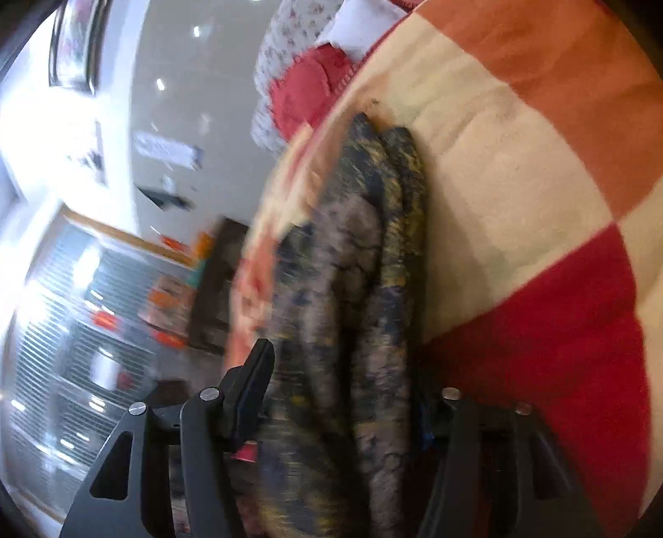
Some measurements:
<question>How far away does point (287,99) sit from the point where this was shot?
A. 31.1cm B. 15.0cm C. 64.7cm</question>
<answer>C. 64.7cm</answer>
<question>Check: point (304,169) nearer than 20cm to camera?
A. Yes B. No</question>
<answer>B. No</answer>
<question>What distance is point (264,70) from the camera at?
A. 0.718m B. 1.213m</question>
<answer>A. 0.718m</answer>
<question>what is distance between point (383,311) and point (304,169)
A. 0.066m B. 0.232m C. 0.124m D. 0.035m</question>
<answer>B. 0.232m</answer>
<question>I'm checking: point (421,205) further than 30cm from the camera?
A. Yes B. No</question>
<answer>B. No</answer>
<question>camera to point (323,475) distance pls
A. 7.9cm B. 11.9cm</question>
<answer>A. 7.9cm</answer>
